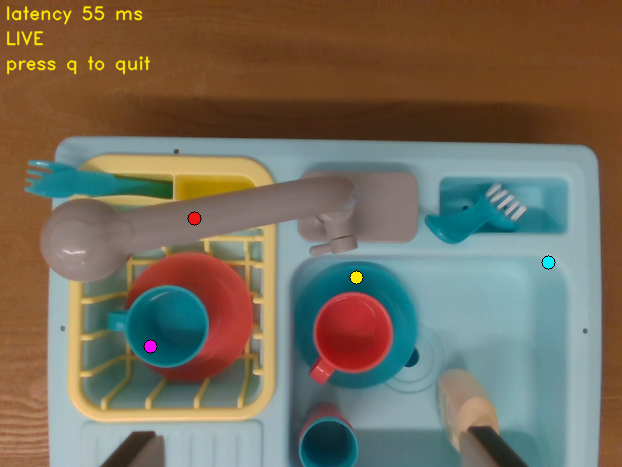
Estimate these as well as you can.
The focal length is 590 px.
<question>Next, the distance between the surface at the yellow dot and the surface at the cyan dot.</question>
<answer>About 14.3 cm</answer>
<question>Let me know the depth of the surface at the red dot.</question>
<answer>About 24.5 cm</answer>
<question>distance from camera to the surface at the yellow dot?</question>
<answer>About 47.3 cm</answer>
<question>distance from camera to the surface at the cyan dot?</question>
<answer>About 43.1 cm</answer>
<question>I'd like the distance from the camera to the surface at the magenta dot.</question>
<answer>About 43.8 cm</answer>
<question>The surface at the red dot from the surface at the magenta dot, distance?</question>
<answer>About 22.3 cm</answer>
